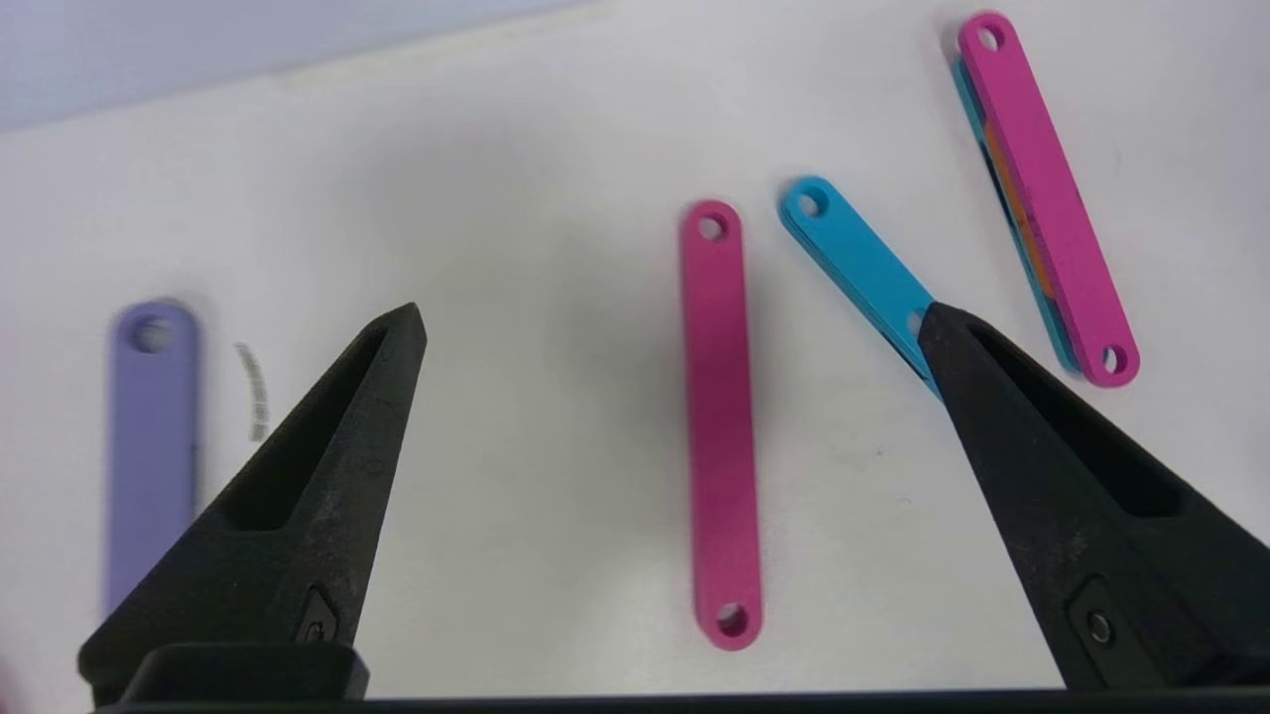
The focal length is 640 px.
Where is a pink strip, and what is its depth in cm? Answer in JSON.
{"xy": [716, 335], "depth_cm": 19.0}
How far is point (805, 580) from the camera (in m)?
0.190
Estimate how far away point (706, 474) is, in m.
0.182
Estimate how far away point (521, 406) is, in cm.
18.5
